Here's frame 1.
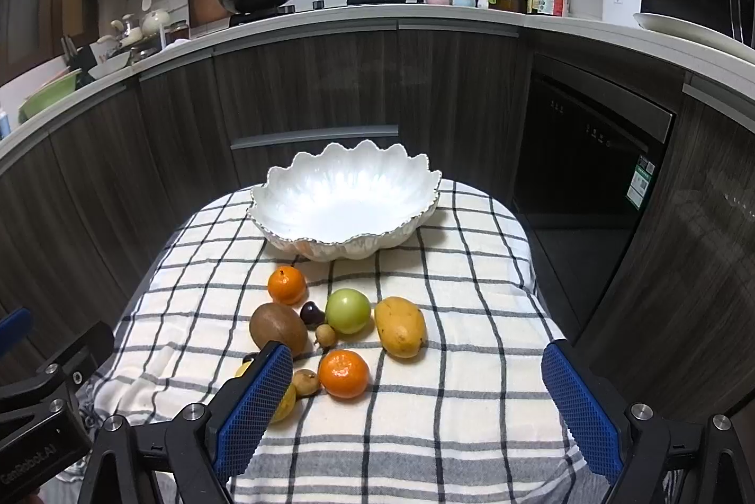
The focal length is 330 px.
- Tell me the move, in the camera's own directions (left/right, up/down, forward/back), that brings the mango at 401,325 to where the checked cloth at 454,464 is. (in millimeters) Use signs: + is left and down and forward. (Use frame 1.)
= (-47, 108, -78)
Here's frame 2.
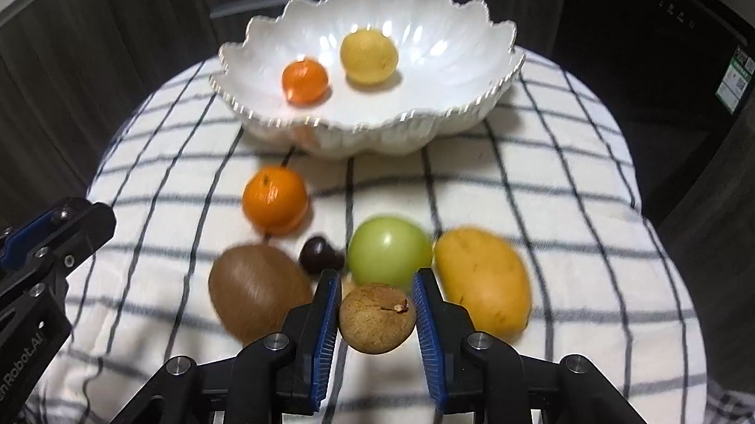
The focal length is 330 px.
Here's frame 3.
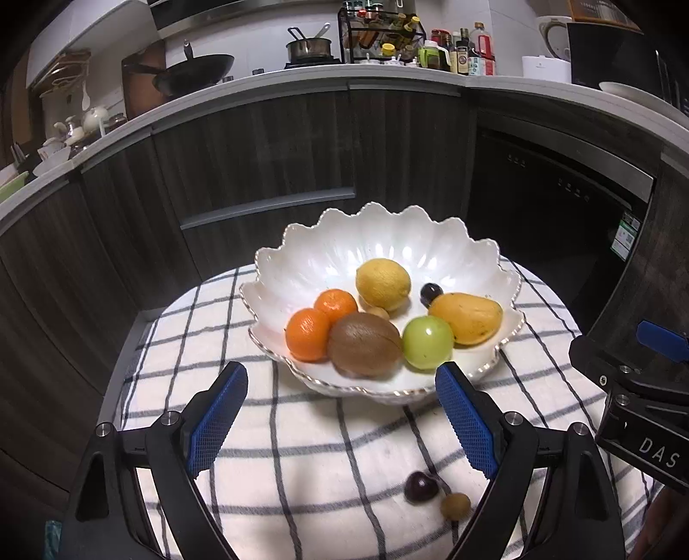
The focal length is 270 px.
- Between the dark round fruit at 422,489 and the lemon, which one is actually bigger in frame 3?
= lemon
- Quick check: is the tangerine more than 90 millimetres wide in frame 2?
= no
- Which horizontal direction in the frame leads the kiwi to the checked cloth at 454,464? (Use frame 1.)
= right
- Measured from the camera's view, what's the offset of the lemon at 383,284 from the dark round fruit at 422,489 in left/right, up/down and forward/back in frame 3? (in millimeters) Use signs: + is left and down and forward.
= (14, -145, 122)
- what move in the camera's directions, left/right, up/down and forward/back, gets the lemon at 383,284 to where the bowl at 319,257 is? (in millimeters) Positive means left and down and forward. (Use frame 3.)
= (72, -38, 83)
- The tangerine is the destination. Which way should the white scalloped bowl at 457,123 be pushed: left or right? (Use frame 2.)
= left
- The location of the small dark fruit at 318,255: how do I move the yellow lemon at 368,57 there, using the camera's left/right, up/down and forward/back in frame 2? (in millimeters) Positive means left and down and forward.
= (28, 161, -92)
